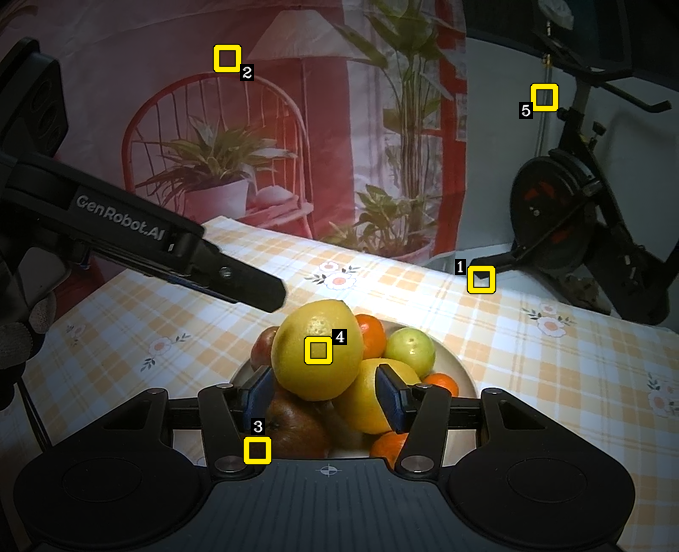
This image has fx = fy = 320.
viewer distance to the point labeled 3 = 6.5 in
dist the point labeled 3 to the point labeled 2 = 26.0 in
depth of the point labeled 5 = 38.6 in
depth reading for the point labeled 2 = 18.7 in
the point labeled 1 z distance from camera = 47.8 in
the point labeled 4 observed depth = 6.9 in
